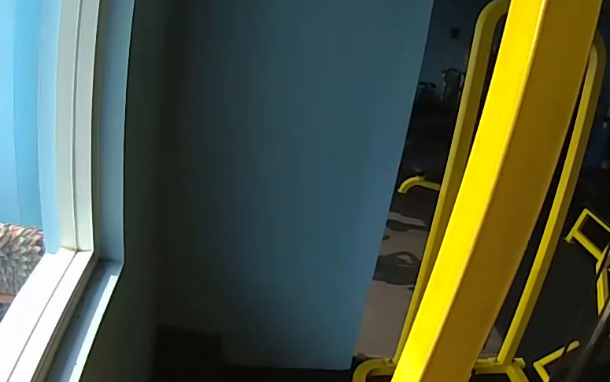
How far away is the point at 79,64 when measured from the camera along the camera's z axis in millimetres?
1032

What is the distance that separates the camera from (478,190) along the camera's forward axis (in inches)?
16.37

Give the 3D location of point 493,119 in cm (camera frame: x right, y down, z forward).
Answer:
(16.7, -6.5, 40.6)

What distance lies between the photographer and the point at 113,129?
1.124 meters

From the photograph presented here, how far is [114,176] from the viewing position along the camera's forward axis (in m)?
1.162

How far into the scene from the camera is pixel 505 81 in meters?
0.392

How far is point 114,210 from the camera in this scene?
1.196 meters

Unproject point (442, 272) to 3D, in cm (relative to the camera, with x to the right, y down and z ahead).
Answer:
(13.7, 8.1, 46.5)

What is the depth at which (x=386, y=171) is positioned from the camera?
1.867 meters

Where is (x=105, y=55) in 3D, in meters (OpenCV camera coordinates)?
(-0.469, -0.320, 1.042)

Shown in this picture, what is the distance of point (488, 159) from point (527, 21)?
0.414ft

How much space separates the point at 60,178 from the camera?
1.131 meters

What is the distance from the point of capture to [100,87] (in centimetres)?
106.8
